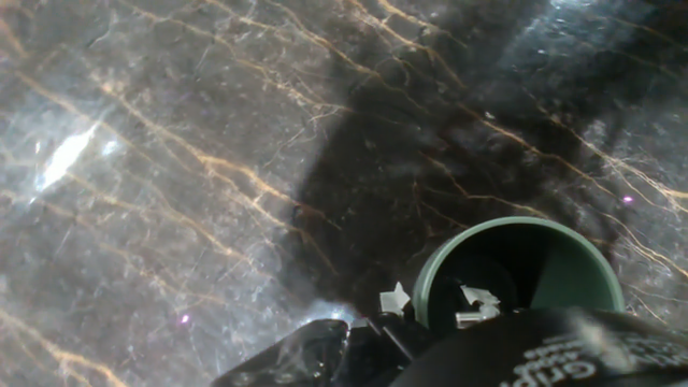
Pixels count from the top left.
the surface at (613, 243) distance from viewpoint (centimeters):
30.4
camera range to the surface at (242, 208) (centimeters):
31.2
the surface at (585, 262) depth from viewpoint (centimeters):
19.8
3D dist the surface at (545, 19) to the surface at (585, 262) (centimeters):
19.8
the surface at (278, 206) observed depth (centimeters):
31.2
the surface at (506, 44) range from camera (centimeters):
32.6
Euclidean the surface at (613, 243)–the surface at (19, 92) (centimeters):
39.9
